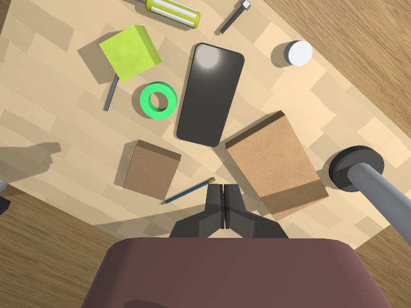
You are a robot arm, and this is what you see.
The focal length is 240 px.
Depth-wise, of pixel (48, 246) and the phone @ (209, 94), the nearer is the phone @ (209, 94).
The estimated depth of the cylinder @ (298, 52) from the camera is thirty-four centimetres.
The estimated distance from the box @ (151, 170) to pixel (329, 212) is thirty-seven centimetres.
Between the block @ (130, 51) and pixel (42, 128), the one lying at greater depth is pixel (42, 128).
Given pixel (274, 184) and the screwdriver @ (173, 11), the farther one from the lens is pixel (274, 184).
